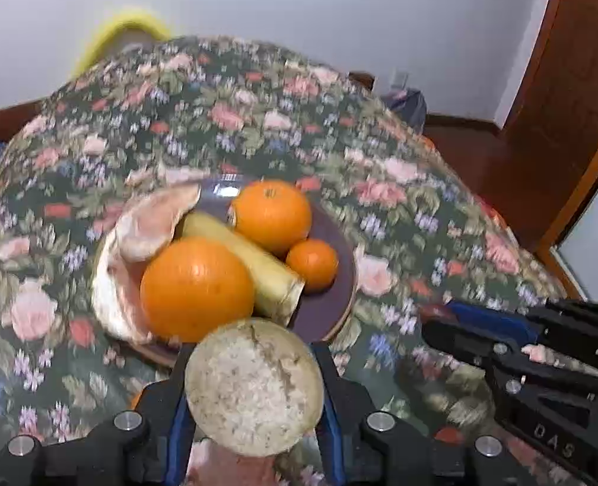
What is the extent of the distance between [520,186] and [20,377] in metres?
2.151

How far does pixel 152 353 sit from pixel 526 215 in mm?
1839

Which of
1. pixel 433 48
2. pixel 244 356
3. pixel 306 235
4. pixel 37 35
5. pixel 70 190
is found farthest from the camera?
pixel 433 48

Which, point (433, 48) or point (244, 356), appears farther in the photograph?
point (433, 48)

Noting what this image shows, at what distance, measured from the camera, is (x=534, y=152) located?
1.833 meters

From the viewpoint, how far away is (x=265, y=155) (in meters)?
0.409

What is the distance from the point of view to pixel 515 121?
6.302 feet

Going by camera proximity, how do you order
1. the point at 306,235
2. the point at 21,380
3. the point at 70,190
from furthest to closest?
the point at 70,190 → the point at 306,235 → the point at 21,380

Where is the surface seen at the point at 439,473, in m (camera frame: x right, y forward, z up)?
(0.032, 0.064, -0.049)

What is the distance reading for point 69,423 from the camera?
0.162 m

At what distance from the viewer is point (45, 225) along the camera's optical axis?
27.0 centimetres

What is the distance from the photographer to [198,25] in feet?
3.989

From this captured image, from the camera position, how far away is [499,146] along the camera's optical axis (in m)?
2.051

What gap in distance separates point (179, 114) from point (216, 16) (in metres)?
1.062

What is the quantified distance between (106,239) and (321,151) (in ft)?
0.933

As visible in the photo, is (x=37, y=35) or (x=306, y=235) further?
(x=37, y=35)

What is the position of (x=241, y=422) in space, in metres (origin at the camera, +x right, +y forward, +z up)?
(-0.014, 0.082, -0.045)

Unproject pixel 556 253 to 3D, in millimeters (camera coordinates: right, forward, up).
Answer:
(1031, 1186, -26)

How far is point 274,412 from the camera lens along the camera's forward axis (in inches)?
3.34

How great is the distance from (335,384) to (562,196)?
2226 millimetres

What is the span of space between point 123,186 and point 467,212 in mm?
383

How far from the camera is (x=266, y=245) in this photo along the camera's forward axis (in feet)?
0.872

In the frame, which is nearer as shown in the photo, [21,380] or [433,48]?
[21,380]
